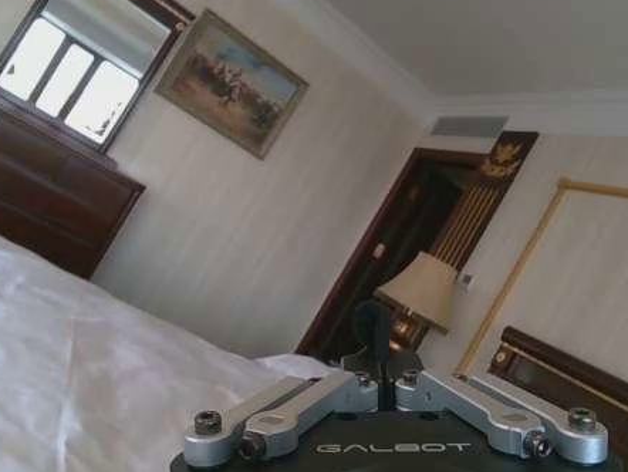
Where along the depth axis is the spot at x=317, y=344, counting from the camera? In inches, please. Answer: 159.4
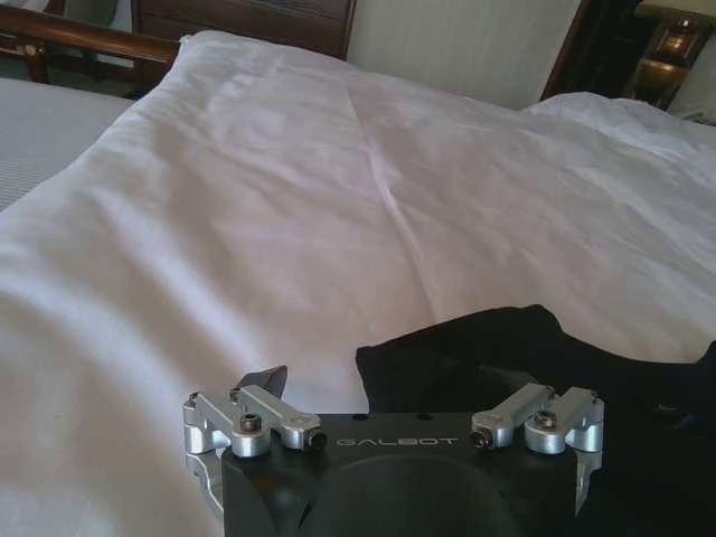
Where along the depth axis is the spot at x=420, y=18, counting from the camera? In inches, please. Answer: 114.7
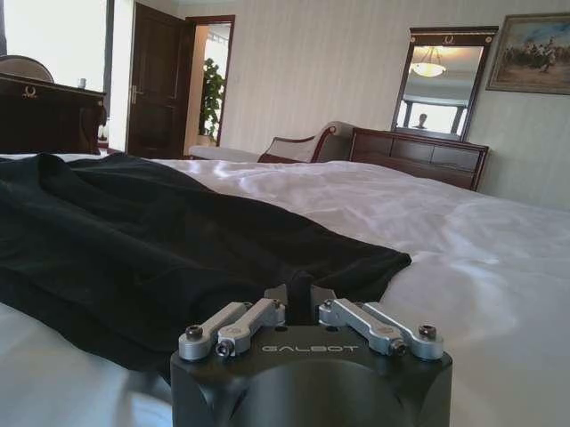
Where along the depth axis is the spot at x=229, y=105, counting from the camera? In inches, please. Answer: 186.8
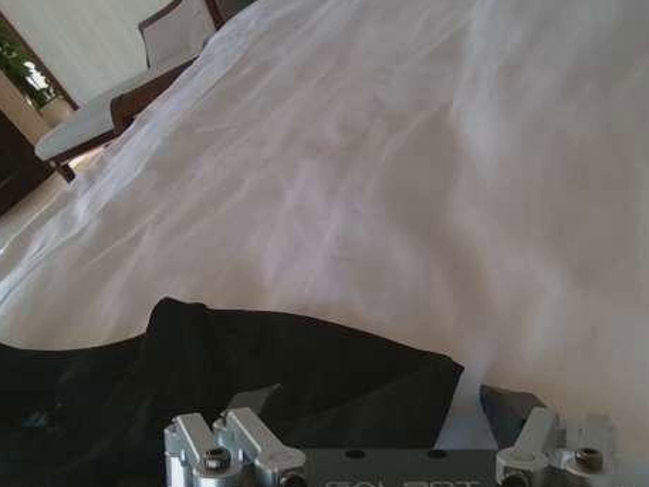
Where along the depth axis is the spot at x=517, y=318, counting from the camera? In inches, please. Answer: 8.6
